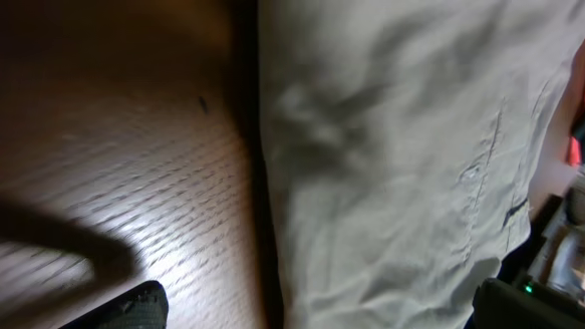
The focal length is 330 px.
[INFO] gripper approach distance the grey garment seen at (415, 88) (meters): 0.07
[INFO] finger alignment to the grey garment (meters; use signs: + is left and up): -0.04, +0.05
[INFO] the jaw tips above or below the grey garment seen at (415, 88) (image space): below
